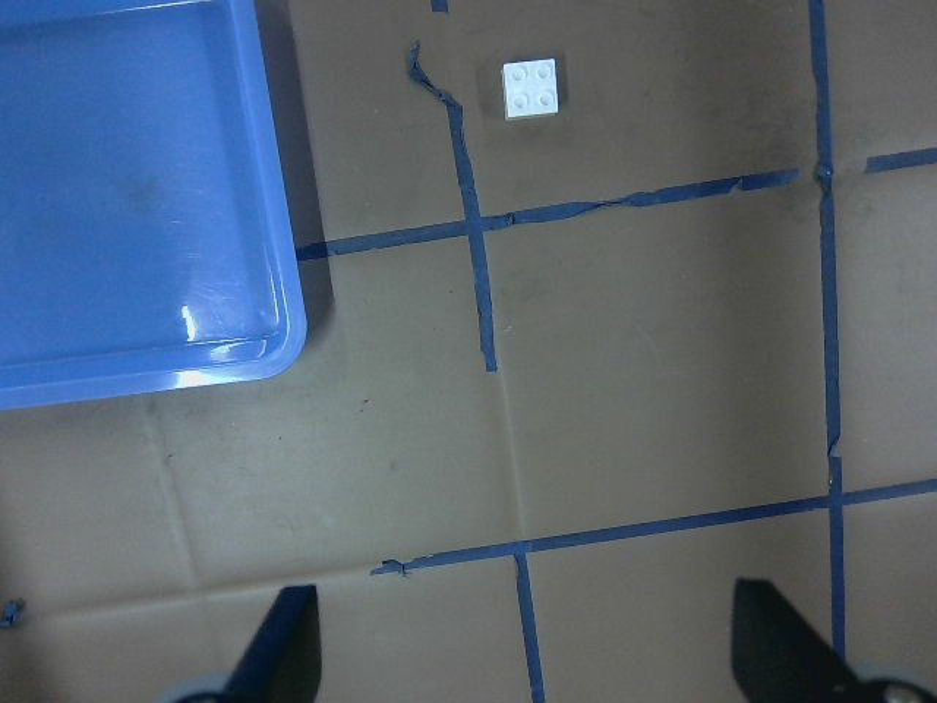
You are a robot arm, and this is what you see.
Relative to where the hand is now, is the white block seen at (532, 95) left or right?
right
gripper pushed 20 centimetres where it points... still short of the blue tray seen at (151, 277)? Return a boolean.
true
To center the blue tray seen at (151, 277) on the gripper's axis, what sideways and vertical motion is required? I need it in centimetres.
left by 23.0 centimetres, up by 8.0 centimetres
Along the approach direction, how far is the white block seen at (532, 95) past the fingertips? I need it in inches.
11.0 inches
